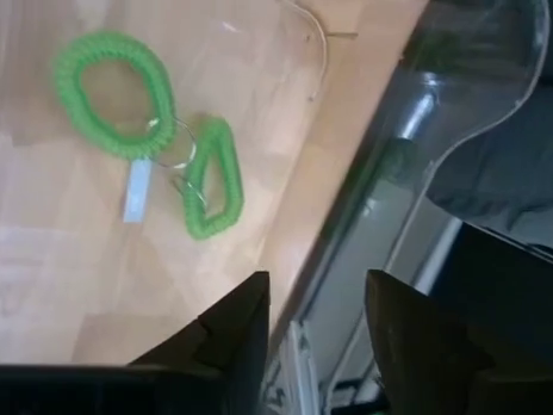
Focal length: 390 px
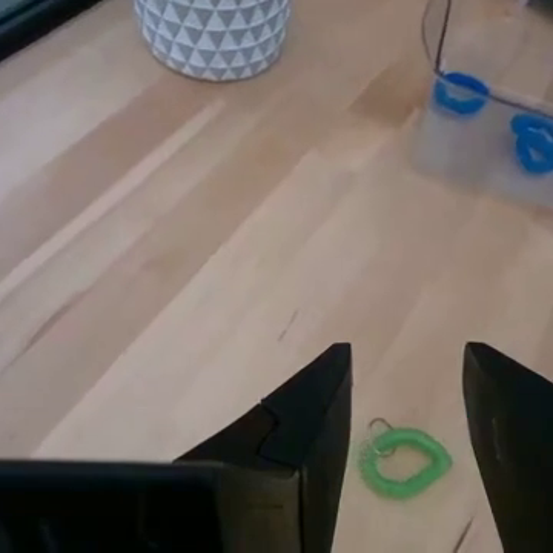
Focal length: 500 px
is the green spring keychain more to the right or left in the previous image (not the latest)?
left
